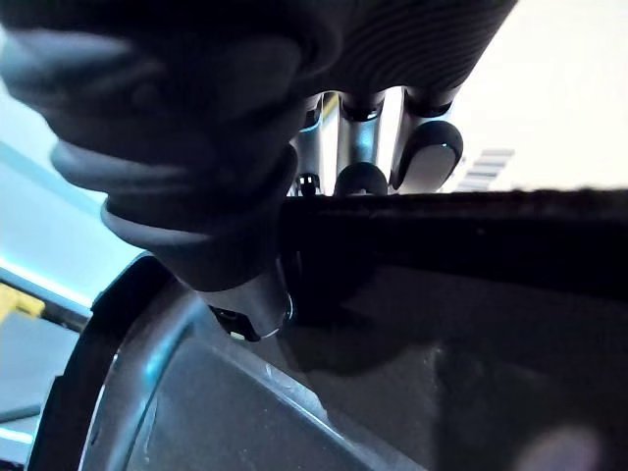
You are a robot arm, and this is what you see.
Prompt: Which sits in front relative to the camera, point [420, 297] or point [189, 438]?
Response: point [420, 297]

Prompt: Looking at this photo, what's the depth of point [263, 316]? A rough figure will do.
Response: around 92 mm

Prompt: Let me know the depth of point [565, 389]. A rough figure will do.
Response: around 72 mm

Prompt: Are the camera and point [414, 412] separated by more than 40 mm?
Response: yep

Prompt: Find the distance between point [414, 412] and point [263, 316]. A rough figure will do.
Response: around 54 mm

